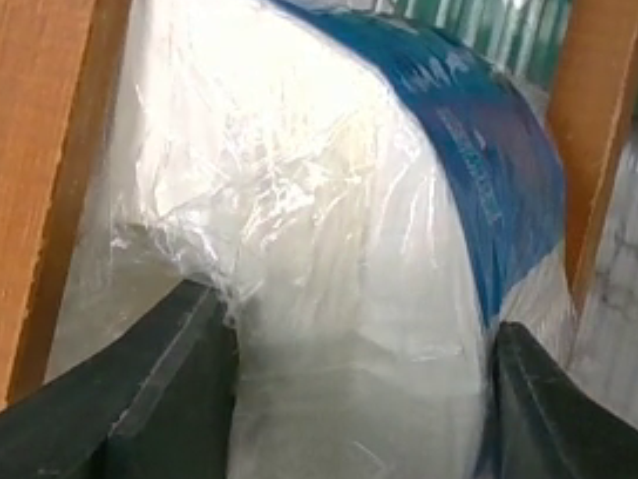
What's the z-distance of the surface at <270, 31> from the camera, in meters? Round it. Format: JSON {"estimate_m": 0.13}
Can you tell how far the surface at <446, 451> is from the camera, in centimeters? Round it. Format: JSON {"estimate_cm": 13}
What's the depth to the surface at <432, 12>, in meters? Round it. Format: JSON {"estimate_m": 0.28}
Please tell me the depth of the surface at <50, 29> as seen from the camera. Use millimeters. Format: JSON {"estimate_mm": 130}
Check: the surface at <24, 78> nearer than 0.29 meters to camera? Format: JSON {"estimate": true}
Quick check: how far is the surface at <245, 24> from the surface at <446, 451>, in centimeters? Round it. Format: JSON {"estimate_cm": 7}
